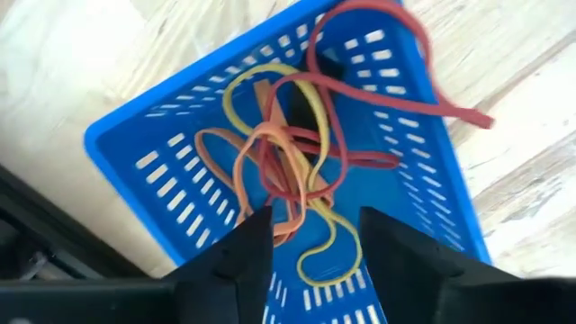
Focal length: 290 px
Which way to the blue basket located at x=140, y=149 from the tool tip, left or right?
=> left
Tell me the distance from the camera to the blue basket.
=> 0.117 m
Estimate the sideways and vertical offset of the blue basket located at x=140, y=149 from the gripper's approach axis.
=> 0.070 m to the left, 0.021 m up
